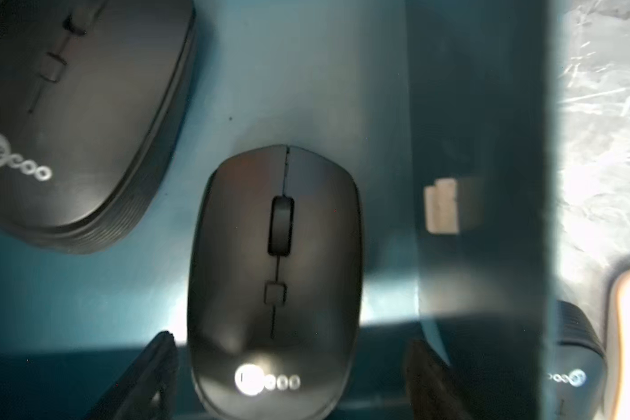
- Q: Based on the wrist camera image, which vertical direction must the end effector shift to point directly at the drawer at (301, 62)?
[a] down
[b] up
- [b] up
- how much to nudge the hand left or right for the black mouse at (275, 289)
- 0.9 centimetres to the left
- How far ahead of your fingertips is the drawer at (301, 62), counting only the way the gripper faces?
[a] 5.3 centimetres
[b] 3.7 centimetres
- [a] 5.3 centimetres
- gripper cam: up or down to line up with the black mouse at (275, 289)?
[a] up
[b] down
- [a] up
